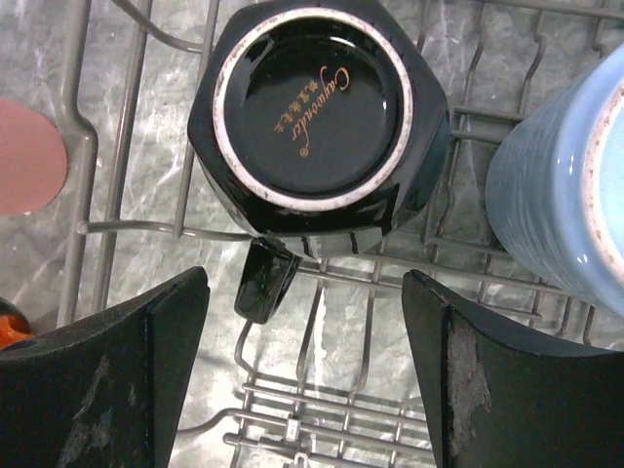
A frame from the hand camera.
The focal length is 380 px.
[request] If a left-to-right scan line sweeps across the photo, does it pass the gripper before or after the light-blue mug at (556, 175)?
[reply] before
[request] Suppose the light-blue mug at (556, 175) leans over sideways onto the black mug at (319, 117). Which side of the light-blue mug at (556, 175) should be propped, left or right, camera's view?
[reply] left
